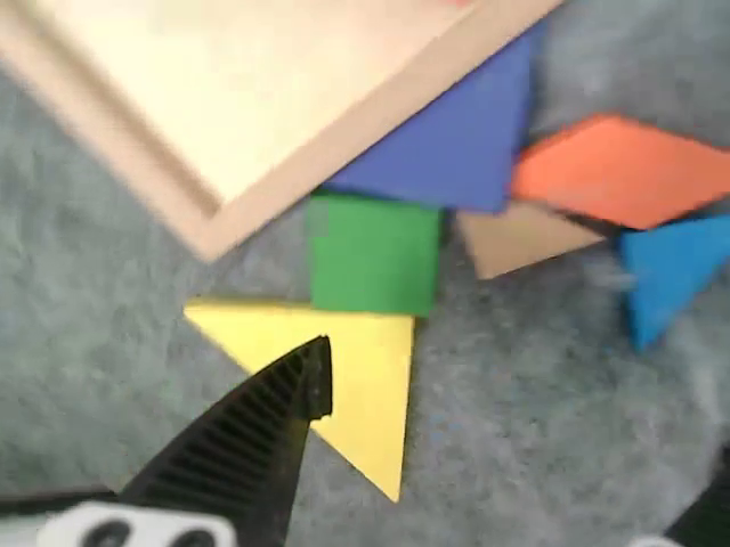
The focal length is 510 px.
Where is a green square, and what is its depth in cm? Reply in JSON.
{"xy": [375, 254], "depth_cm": 14.8}
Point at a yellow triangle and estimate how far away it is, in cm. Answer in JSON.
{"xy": [371, 382], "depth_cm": 16.8}
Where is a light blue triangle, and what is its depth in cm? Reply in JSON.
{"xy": [673, 275], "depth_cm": 15.5}
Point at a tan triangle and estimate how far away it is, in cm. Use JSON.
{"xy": [519, 238], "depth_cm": 14.7}
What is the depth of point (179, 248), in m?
0.158
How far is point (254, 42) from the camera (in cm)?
12.9
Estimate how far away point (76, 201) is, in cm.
15.2
